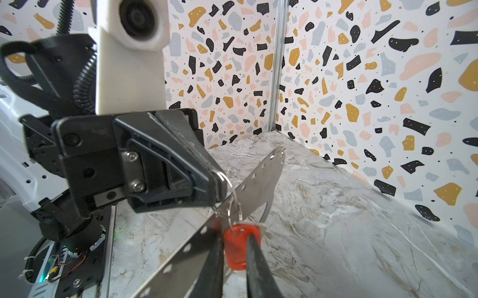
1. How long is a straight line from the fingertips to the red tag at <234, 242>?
0.3 centimetres
